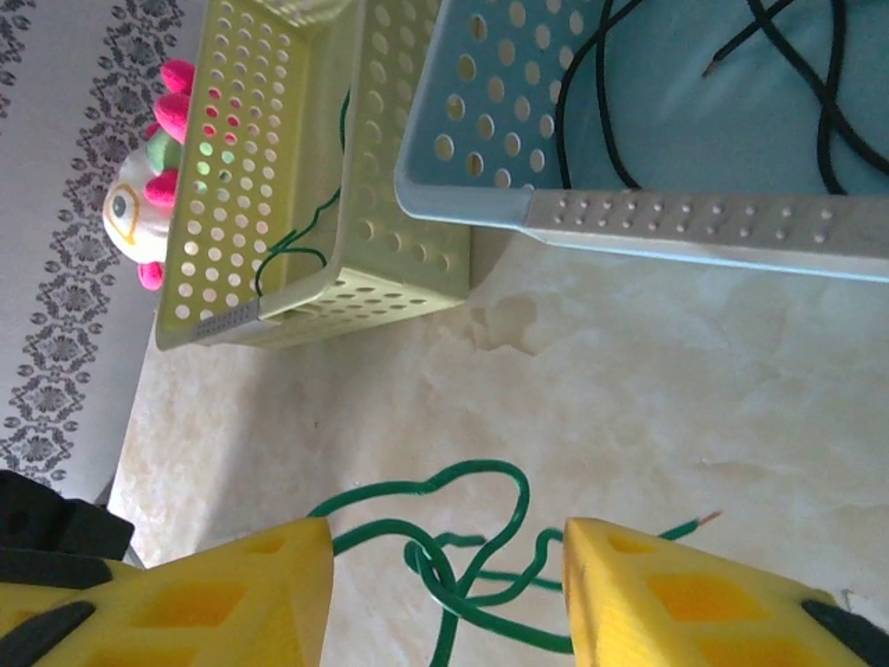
Which way is the yellow basket located at (279, 66) from the hand, and how far along each of the hand's axes?
Options: 0.129 metres right, 0.081 metres down, 0.411 metres forward | 0.129 metres right, 0.081 metres up, 0.411 metres forward | 0.129 metres left, 0.081 metres down, 0.411 metres forward | 0.129 metres left, 0.081 metres up, 0.411 metres forward
=> 0.129 metres left, 0.081 metres up, 0.411 metres forward
